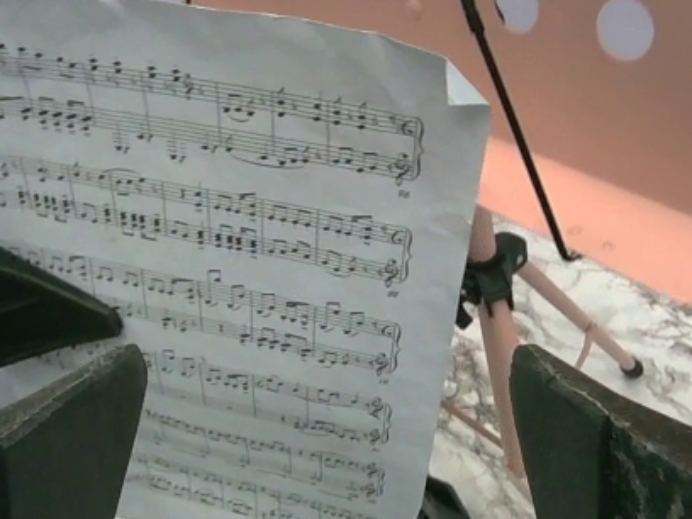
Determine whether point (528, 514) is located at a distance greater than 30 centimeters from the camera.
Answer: yes
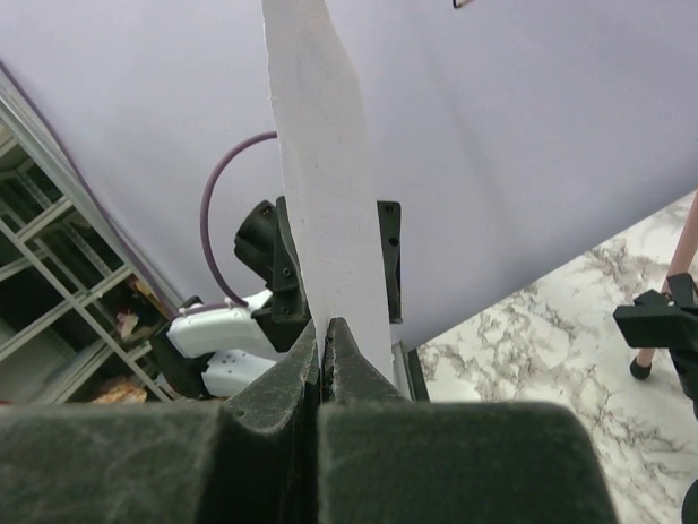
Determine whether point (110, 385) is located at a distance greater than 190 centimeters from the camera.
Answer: yes
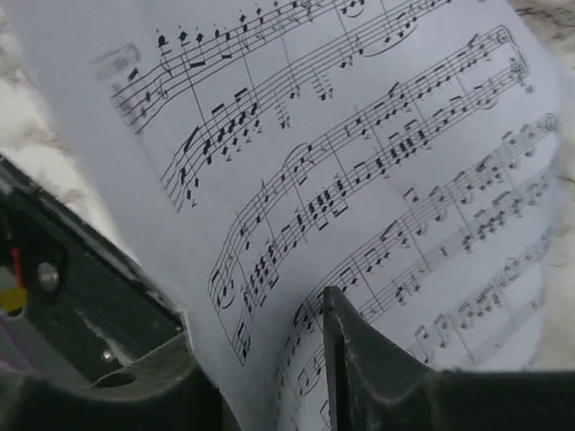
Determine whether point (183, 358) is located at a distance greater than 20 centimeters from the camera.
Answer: no
